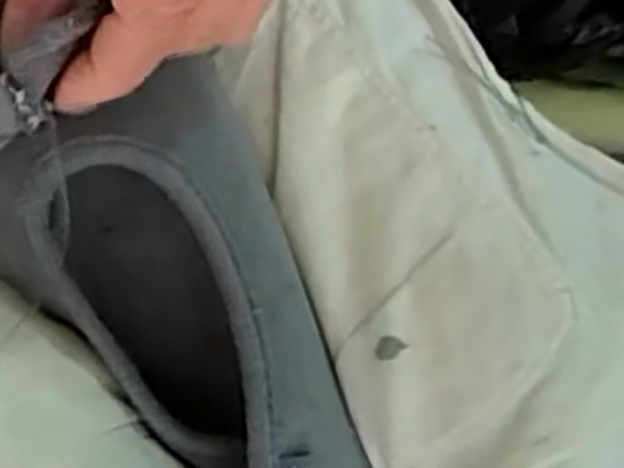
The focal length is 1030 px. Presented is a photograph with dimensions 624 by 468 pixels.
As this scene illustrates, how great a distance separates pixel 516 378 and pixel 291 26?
134 millimetres

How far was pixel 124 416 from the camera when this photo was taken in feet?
1.066

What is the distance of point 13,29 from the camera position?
0.927ft

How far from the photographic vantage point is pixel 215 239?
311mm

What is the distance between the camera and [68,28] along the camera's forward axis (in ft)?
0.870

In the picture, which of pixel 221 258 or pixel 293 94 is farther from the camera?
pixel 293 94

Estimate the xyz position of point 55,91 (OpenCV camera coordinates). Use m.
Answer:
(-0.072, -0.040, 0.285)

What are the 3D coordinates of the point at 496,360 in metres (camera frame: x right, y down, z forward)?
(0.056, 0.039, 0.332)

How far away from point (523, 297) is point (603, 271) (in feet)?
0.122

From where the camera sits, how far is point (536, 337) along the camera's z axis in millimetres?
338

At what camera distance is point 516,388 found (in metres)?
0.335

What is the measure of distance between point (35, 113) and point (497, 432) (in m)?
0.174

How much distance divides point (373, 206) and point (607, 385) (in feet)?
0.298

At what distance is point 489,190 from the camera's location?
1.161 ft

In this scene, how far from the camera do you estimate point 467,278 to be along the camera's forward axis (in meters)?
0.339

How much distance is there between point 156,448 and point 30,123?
0.112 metres

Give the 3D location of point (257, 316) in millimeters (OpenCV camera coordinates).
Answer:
(-17, 25, 313)

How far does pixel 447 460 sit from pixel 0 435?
14.3 cm

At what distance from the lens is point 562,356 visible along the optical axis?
13.37 inches
